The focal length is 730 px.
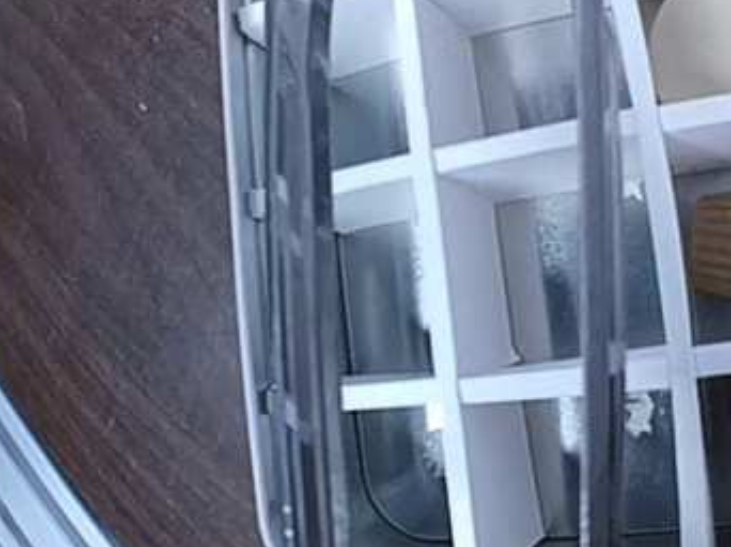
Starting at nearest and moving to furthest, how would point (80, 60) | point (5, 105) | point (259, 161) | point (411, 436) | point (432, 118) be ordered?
point (432, 118), point (259, 161), point (411, 436), point (80, 60), point (5, 105)

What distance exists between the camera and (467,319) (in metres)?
0.15

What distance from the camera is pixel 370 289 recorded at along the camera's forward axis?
20.3cm

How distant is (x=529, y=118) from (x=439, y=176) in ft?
0.17

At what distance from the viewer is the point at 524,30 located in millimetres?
179

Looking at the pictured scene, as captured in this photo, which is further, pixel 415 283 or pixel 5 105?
pixel 5 105

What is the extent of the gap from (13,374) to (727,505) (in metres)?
0.26

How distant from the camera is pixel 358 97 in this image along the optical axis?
0.675ft

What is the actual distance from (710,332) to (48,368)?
234 millimetres

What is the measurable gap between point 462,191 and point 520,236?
3.4cm

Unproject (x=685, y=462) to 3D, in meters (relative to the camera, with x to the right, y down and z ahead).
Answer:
(0.057, 0.034, 0.119)

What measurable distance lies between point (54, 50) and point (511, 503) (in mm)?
249

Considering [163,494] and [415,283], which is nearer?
[415,283]

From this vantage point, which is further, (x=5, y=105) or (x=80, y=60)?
(x=5, y=105)

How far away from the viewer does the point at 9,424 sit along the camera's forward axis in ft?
0.91

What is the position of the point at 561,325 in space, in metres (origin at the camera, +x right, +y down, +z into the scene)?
(0.050, 0.013, 0.179)

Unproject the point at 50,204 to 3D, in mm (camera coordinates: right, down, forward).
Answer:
(-125, -28, 269)

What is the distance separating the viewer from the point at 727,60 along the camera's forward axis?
0.474ft

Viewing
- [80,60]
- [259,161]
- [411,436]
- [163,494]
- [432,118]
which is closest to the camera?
[432,118]

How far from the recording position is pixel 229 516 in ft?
0.73

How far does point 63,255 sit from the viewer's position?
26.4 cm

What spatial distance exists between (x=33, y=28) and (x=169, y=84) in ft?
0.32

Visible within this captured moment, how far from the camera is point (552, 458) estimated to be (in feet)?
0.59
